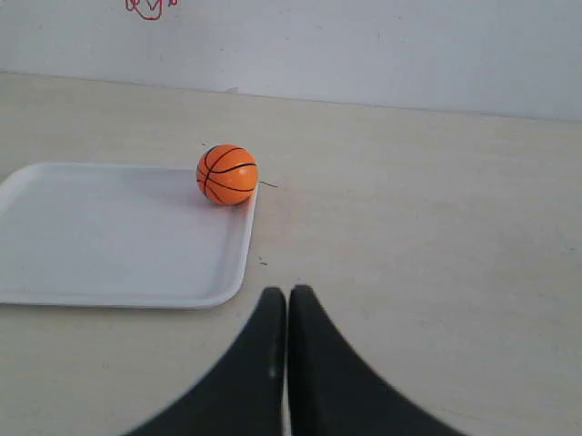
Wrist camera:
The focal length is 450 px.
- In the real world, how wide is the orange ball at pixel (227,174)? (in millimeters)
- It measures about 59 millimeters.
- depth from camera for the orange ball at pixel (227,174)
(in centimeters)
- I'd estimate 41 centimeters.
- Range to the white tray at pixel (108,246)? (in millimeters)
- 400 millimeters.
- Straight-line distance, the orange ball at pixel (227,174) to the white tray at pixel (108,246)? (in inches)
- roughly 5 inches
